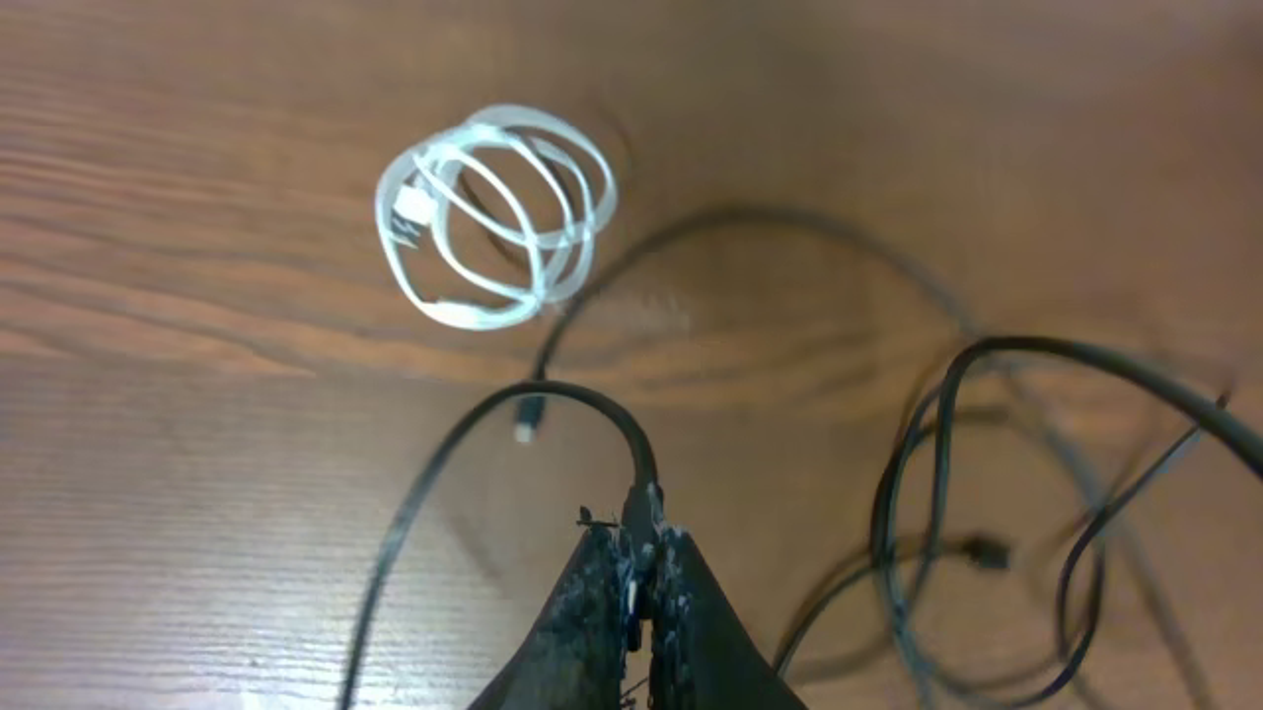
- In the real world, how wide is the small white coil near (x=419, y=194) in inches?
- approximately 4.8 in
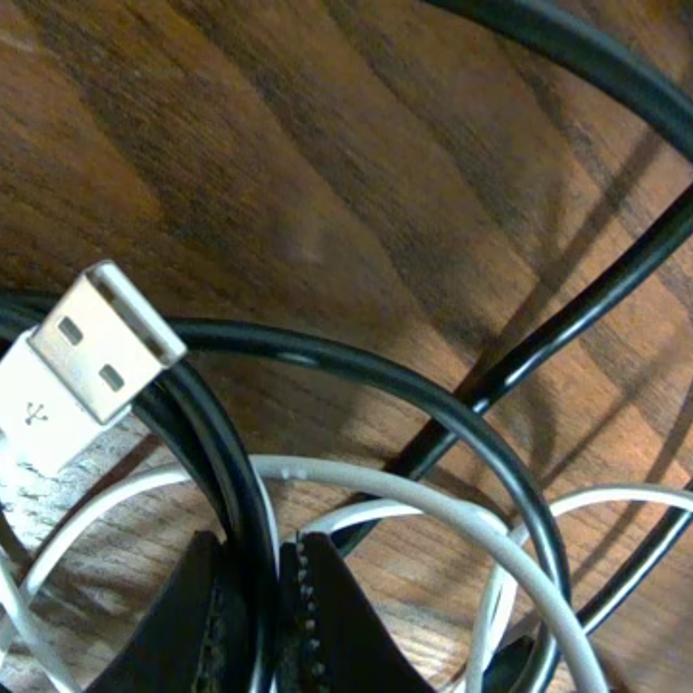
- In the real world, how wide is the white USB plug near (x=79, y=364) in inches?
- approximately 0.5 in
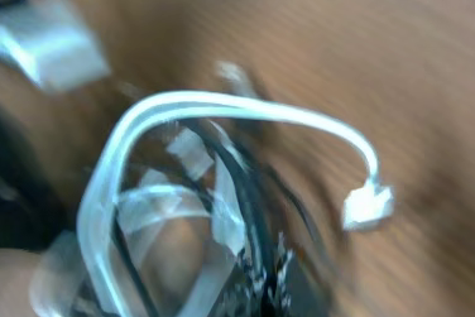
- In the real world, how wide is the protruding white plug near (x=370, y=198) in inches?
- approximately 1.0 in
